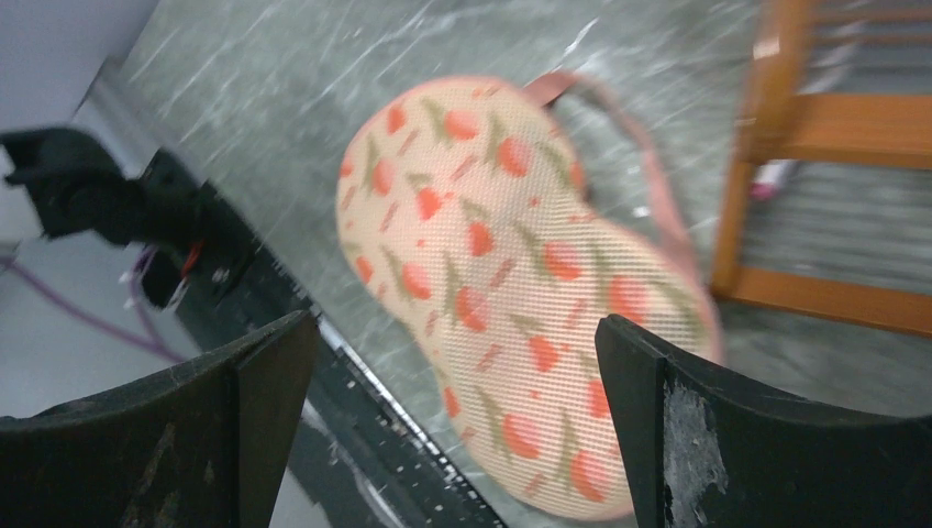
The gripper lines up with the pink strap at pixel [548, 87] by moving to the right.
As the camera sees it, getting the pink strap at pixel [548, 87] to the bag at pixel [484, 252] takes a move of 0.05 m left, 0.12 m down and 0.05 m back.
